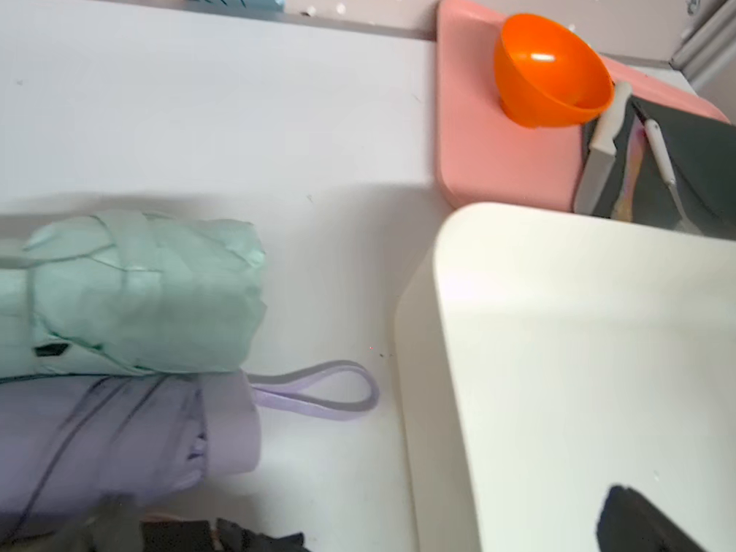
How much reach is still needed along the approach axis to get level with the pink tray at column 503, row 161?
0.340 meters ahead.

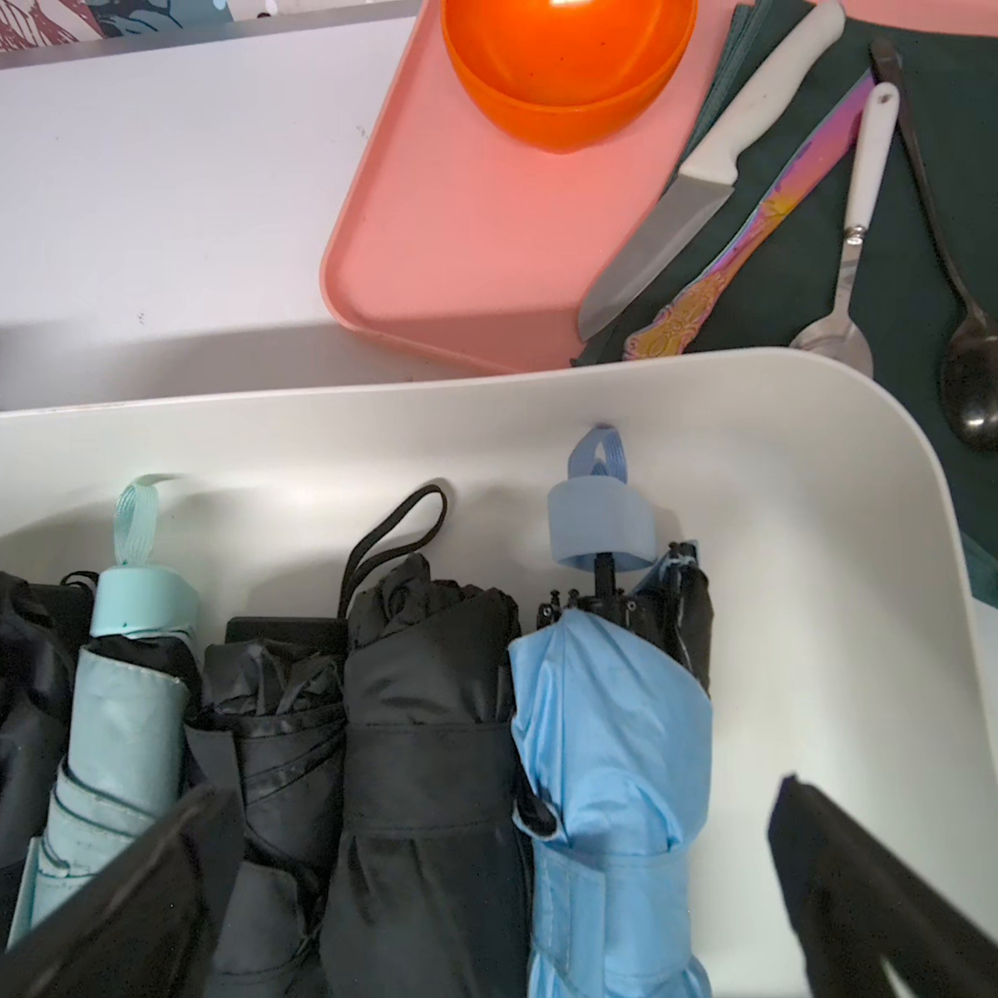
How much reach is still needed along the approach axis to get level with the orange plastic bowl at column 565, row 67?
0.275 meters ahead.

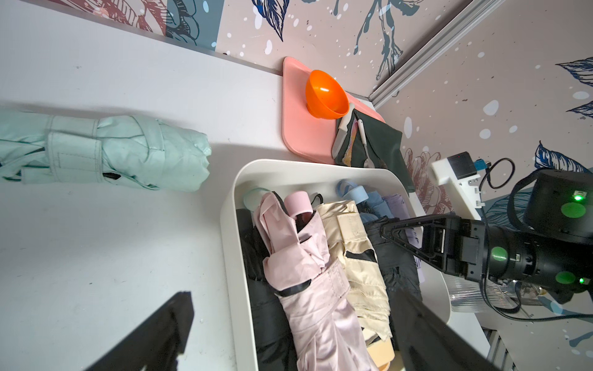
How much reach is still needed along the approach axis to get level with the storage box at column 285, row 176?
0.216 meters ahead.

